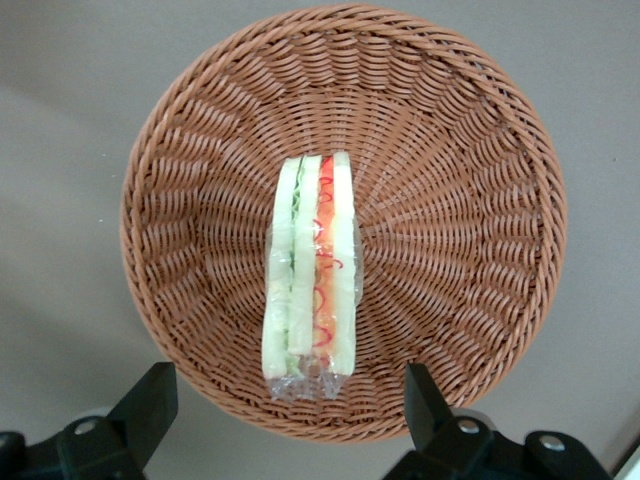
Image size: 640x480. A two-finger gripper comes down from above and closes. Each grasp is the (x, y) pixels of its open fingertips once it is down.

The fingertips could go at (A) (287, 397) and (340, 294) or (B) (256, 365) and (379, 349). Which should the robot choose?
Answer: B

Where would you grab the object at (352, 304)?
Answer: [[236, 326], [389, 325]]

